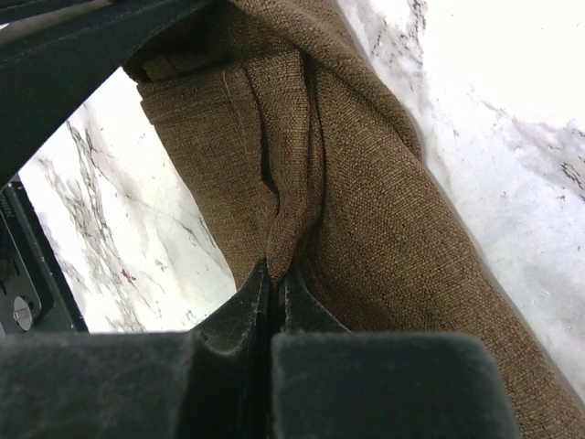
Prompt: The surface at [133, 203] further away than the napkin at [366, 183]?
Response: Yes

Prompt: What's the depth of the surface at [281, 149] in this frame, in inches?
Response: It's 5.1 in away.

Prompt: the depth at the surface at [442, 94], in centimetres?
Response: Depth: 11.6 cm.

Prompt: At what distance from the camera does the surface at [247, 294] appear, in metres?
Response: Maybe 0.104 m.

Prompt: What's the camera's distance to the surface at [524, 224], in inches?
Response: Around 4.3 in.

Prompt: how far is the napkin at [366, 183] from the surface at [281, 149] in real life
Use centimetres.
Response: Looks like 3.3 cm.

